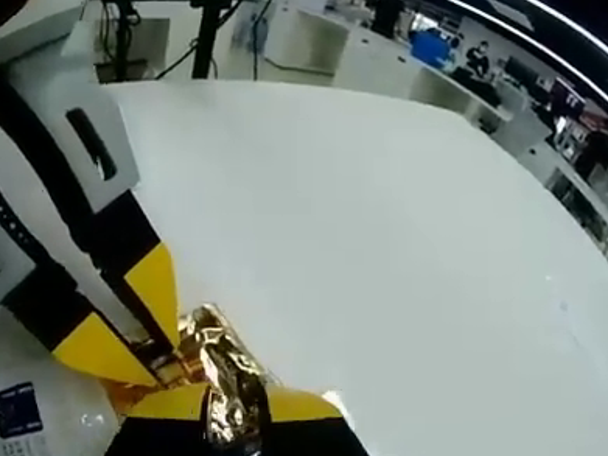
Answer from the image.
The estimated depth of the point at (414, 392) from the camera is 15.6 centimeters.
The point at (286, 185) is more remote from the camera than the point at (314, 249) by 4.5 centimeters.
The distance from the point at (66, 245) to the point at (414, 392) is 20.8 centimeters.
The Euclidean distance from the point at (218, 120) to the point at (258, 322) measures 22.5 centimeters.
